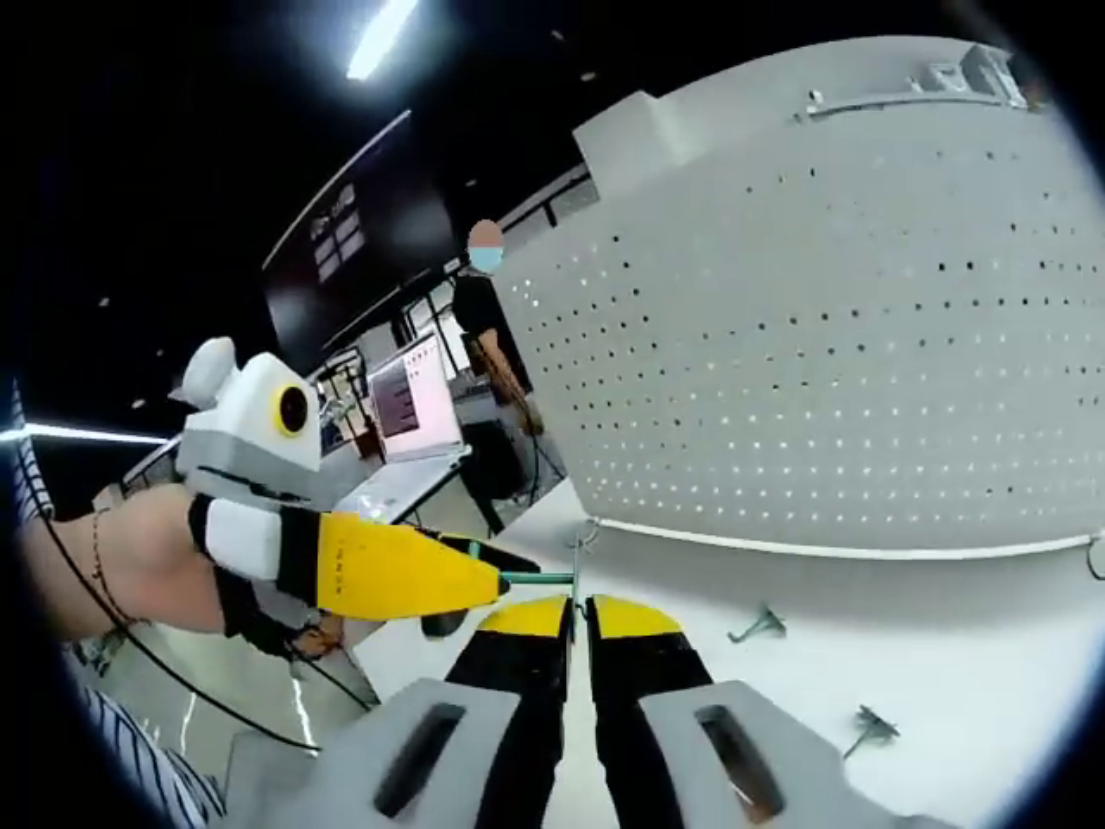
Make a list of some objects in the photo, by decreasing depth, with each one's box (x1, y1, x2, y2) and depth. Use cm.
silver laptop: [337, 333, 470, 523], 74.6 cm
large black monitor: [264, 114, 456, 373], 50.8 cm

